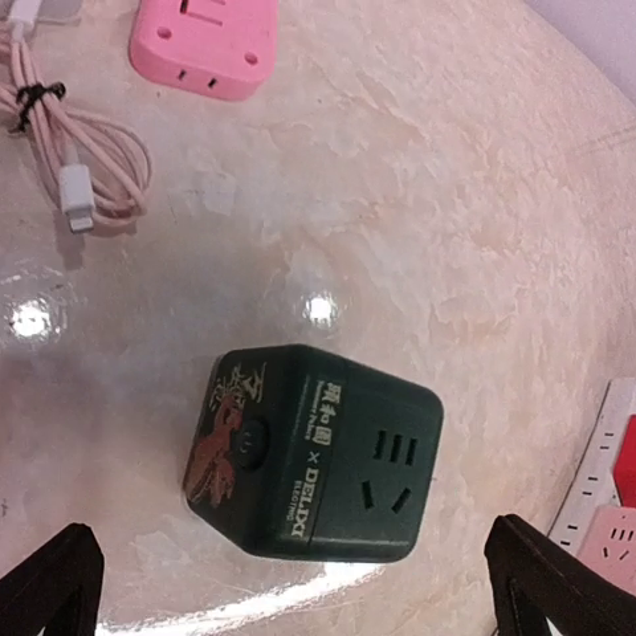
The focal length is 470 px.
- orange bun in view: False
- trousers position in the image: Not in the image
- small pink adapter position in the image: <203, 45>
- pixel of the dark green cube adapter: <318, 457>
